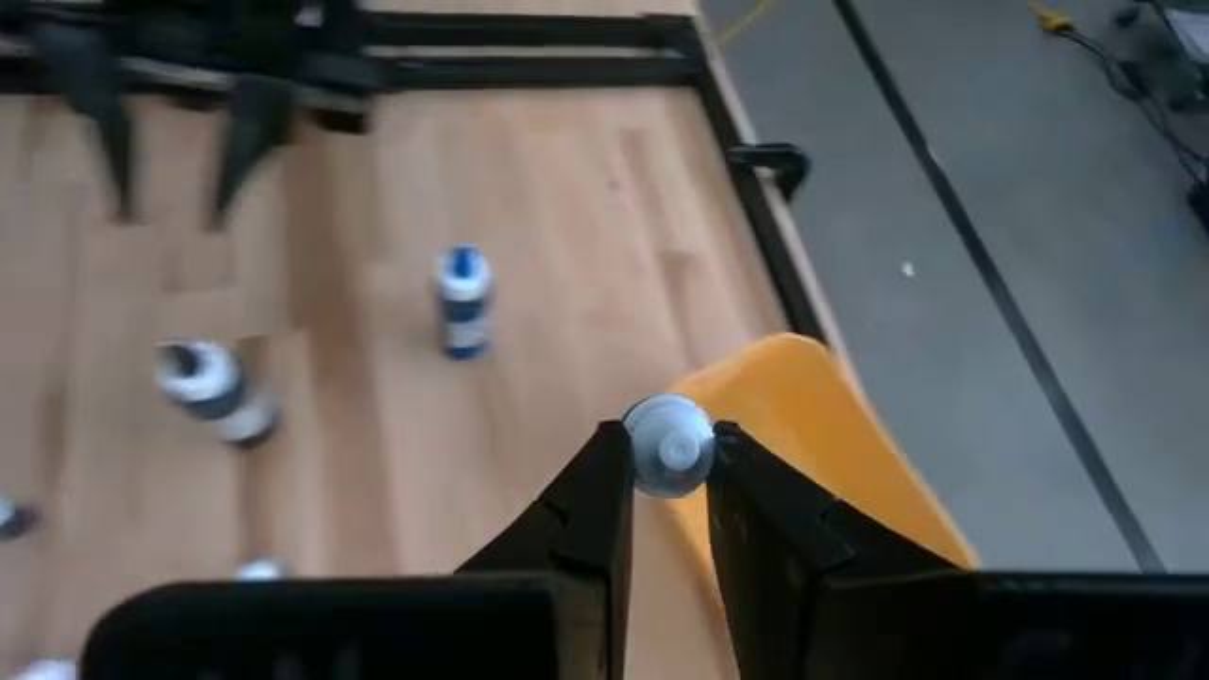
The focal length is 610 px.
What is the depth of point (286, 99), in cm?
30.8
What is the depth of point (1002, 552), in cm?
139.1
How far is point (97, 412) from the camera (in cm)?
36.7
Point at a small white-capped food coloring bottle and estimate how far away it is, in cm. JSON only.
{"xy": [665, 448], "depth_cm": 10.2}
